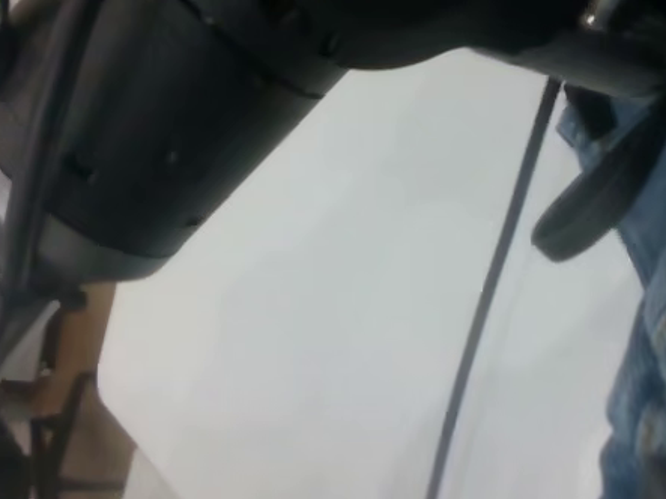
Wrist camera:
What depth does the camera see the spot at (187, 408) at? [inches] 28.6 inches
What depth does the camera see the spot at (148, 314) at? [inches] 31.3 inches
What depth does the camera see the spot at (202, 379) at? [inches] 27.9 inches
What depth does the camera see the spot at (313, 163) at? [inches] 24.0 inches
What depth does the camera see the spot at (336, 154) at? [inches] 23.2 inches
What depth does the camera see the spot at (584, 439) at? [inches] 16.0 inches
